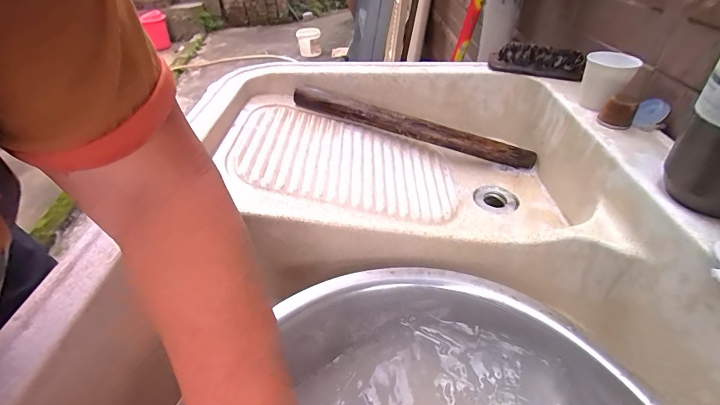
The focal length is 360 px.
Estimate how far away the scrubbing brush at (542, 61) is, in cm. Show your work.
Edge pixels: (490, 55), (584, 69)
Real span parallel to the image plane ~ 15.4 cm
Apparent span = sqrt((584 - 490)**2 + (69 - 55)**2) = 95 px
Depth = focal length * real span / apparent span = 360 * 15.4 / 95 = 58.4 cm
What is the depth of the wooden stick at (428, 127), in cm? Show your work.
Edge pixels: (294, 93), (536, 163)
Real span parallel to the image plane ~ 41.5 cm
Apparent span = sqrt((536 - 294)**2 + (163 - 93)**2) = 252 px
Depth = focal length * real span / apparent span = 360 * 41.5 / 252 = 59.3 cm
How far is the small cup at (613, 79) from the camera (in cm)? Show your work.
Edge pixels: (585, 64), (643, 64)
Real span parallel to the image plane ~ 7.8 cm
Apparent span = 643 - 585 = 58 px
Depth = focal length * real span / apparent span = 360 * 7.8 / 58 = 48.4 cm
